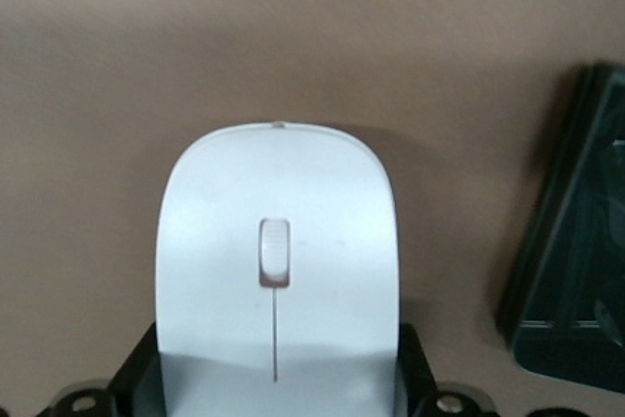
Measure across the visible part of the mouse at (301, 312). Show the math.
True size ≈ 5.8 cm
Edge pixels: (156, 312), (398, 312)
Size in the image = 398 − 156 = 242 px
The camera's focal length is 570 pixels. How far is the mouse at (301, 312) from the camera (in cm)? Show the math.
Distance = focal length × true size ÷ size in the image = 570 × 5.8 ÷ 242 = 13.7 cm
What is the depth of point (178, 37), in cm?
14.8
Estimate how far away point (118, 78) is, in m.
0.15
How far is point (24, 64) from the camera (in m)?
0.15
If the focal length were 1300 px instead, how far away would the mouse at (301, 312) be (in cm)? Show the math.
Distance = focal length × true size ÷ size in the image = 1300 × 5.8 ÷ 242 = 31.2 cm
